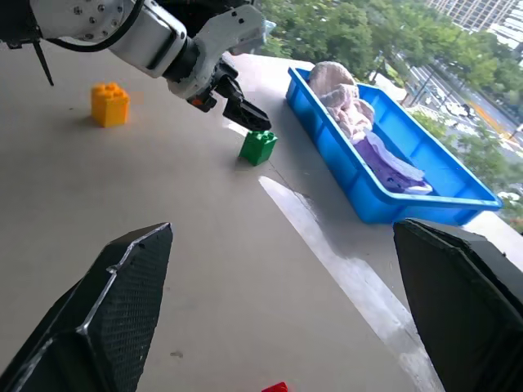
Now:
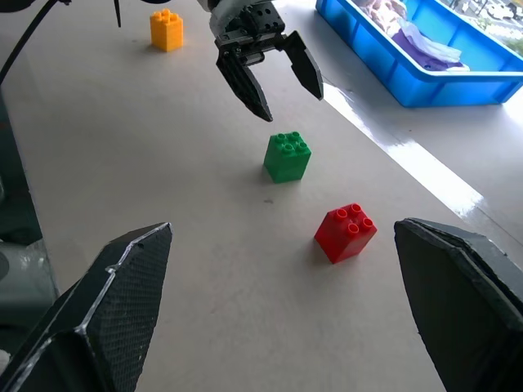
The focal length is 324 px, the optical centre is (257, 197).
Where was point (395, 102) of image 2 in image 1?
[354, 215]
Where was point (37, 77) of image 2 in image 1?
out of view
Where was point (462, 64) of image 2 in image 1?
[424, 184]
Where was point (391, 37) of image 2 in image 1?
[355, 146]
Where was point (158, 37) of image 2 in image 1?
[99, 110]
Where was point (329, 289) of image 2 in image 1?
out of view
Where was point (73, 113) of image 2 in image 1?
out of view
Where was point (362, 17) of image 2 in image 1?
[328, 119]
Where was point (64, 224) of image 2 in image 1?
out of view
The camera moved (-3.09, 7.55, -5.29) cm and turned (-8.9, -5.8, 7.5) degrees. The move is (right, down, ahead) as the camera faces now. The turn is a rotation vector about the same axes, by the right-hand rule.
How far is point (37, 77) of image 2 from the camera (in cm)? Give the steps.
Match in image 1: out of view, so can't triangulate
Depth by eye ≈ 35.4 cm
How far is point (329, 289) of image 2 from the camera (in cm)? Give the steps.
Match in image 1: out of view, so can't triangulate
Depth by eye ≈ 24.9 cm
